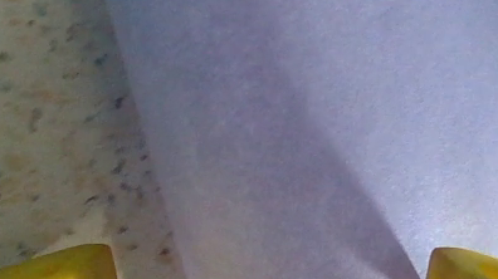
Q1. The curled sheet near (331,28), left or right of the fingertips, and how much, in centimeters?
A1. 1.0 centimeters to the right, roughly.

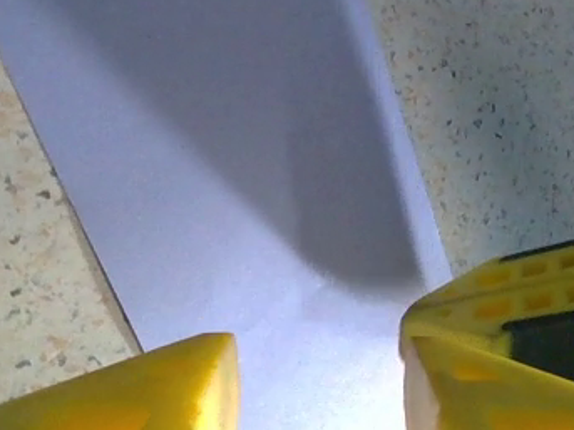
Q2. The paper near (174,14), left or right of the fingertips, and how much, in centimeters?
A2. 3.6 centimeters to the left, roughly.

